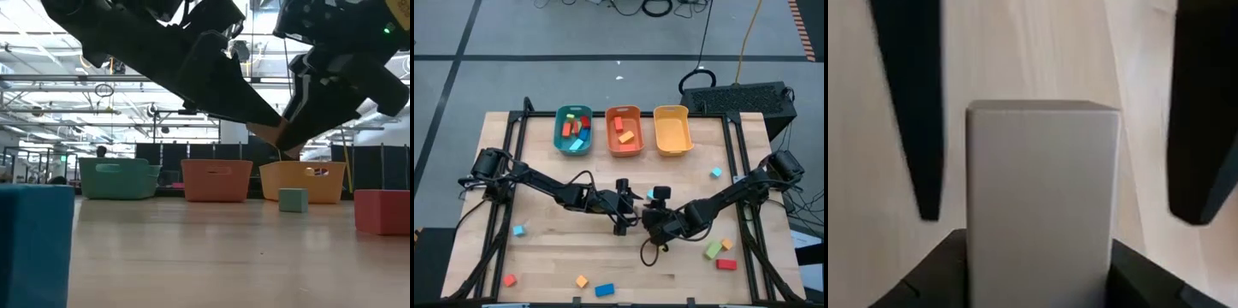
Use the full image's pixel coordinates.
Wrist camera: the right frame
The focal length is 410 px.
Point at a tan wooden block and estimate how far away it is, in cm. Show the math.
Position in the image: (1039, 198)
Edge pixels: (967, 242), (1111, 242)
Size in pixels = 1111 − 967 = 144 px
Physical size ≈ 2.9 cm
Distance from the camera = focal length × physical size / size in pixels = 410 × 2.9 / 144 = 8.3 cm
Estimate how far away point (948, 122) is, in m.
0.198
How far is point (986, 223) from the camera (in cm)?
8.1
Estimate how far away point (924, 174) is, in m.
0.078
